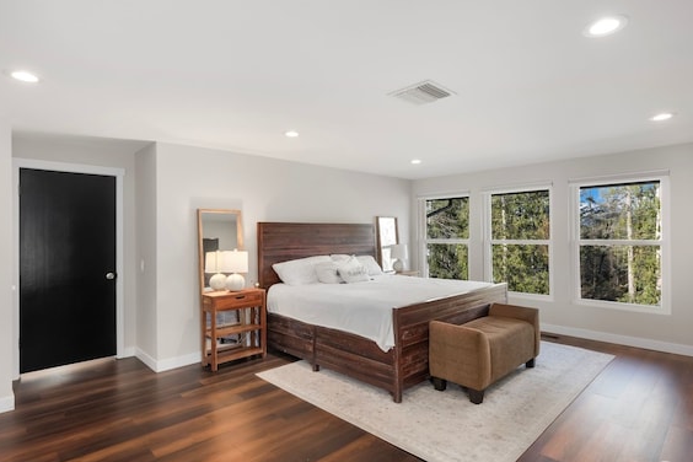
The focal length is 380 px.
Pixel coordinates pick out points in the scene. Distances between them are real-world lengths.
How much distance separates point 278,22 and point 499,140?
2.96 m

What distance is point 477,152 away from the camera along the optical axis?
15.2 ft

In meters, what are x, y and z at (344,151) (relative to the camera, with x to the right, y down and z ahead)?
(-0.01, -0.95, 4.56)

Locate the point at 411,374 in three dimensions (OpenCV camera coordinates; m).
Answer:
(0.55, 1.21, 3.20)

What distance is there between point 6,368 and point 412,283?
3.86m

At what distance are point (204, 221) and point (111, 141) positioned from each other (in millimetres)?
1208

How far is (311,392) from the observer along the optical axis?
131 inches

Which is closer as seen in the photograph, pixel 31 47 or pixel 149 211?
pixel 31 47

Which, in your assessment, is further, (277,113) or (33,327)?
(33,327)

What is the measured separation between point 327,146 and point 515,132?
6.47ft

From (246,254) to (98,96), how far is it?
203 centimetres

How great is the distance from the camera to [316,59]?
2.16m

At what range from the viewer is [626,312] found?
4547mm

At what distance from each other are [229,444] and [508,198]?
16.2ft

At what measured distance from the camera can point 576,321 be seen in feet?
16.2

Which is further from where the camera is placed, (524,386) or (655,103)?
(524,386)

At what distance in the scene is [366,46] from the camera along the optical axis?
2.01 meters

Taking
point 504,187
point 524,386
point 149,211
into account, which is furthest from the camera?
point 504,187

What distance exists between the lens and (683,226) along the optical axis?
163 inches

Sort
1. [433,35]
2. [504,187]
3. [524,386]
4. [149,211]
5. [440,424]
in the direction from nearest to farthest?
1. [433,35]
2. [440,424]
3. [524,386]
4. [149,211]
5. [504,187]

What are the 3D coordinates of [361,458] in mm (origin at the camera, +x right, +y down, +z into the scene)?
(100, 1422, 2363)

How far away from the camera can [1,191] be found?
3204 mm

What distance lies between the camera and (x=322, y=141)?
406cm
